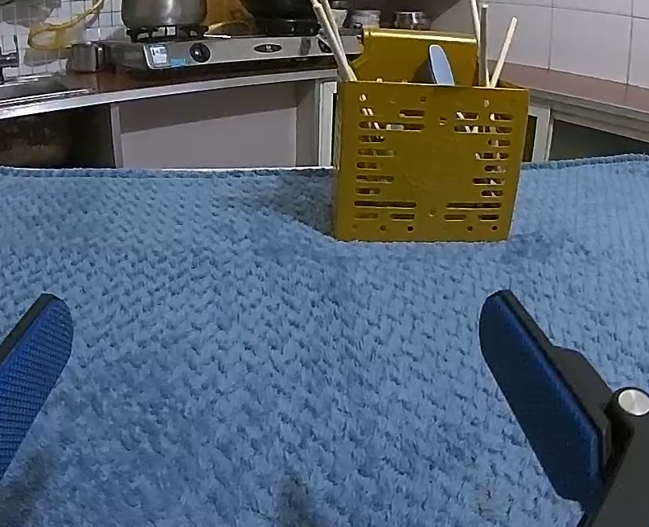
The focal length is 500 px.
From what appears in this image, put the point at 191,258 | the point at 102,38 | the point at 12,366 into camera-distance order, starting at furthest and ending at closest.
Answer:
the point at 102,38 → the point at 191,258 → the point at 12,366

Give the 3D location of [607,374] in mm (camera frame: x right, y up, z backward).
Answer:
(166, -73, -255)

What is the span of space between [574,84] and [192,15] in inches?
44.60

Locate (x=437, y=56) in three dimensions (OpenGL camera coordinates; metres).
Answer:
(0.100, 0.173, -0.394)

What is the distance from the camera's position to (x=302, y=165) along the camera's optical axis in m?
1.462

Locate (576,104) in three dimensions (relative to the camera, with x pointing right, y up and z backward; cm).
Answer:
(63.5, 36.0, -107.7)

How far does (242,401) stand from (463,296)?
0.170 meters

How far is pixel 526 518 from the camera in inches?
7.07

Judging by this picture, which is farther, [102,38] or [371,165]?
[102,38]

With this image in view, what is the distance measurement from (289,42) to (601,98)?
34.17 inches

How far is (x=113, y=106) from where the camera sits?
38.42 inches

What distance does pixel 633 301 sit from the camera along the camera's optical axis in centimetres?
32.0

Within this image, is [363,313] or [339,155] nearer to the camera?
[363,313]

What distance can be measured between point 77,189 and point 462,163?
0.367m

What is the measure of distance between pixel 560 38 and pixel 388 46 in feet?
5.035

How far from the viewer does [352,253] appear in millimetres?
384

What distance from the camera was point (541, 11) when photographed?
1.556 m

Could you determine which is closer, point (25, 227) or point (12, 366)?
point (12, 366)

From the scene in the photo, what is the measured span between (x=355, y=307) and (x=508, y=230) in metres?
0.172

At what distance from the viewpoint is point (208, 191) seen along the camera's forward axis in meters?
0.475

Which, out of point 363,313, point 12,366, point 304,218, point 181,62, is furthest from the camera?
point 181,62

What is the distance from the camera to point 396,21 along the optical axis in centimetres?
187.1

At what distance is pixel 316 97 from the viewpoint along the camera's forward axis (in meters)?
1.338
